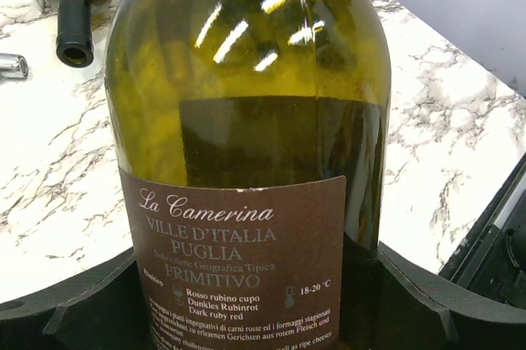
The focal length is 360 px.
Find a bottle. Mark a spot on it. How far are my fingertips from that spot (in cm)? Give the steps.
Where the fingertips would meet: pixel (264, 241), depth ~ 14.9 cm
Bottle: pixel (247, 79), depth ~ 6.7 cm
Forward = object depth - fingertip depth = 6.7 - 14.9 = -8.2 cm
Right of the fingertips ~ 0.1 cm
Down from the fingertips ~ -4.1 cm
Straight-line distance = sqrt(forward**2 + right**2 + down**2) = sqrt((-8.2)**2 + 0.1**2 + (-4.1)**2) = 9.2 cm
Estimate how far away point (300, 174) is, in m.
0.072
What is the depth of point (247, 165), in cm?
7.0
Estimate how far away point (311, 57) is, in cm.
7.0
